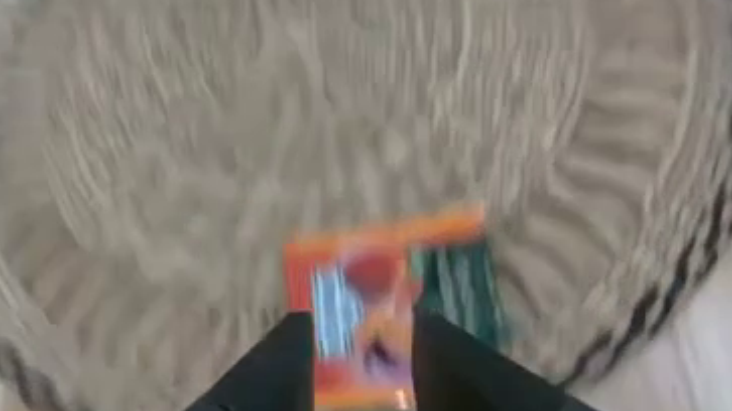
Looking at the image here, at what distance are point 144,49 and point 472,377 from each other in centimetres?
27.9

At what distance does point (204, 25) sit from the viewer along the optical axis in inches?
12.29

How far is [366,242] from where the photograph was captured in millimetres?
242

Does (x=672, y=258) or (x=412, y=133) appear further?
(x=412, y=133)

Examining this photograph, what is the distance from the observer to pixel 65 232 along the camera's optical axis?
0.27m

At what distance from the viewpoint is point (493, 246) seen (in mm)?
236

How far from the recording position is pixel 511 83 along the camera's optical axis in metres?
0.27

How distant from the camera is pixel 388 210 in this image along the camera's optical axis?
0.819 feet

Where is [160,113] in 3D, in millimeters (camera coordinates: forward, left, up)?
(291, 94, 42)

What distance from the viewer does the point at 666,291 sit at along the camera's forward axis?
223mm

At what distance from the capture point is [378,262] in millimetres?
238

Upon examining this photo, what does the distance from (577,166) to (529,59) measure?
0.171 ft

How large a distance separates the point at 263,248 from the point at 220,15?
12.9 centimetres

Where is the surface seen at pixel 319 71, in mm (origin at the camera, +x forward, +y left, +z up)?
(287, 21, 58)

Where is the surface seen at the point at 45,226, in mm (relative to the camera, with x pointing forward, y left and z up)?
(274, 140, -9)

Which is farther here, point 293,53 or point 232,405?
point 293,53

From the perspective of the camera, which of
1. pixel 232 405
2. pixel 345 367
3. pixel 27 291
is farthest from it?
pixel 27 291

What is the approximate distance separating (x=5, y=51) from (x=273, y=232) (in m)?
0.20

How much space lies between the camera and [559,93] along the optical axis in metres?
0.26

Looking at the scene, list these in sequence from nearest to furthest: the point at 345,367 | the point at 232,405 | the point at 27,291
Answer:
the point at 232,405
the point at 345,367
the point at 27,291

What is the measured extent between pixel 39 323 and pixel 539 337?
0.19m

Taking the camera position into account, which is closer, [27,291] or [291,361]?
[291,361]

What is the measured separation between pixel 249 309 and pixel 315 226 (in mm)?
40
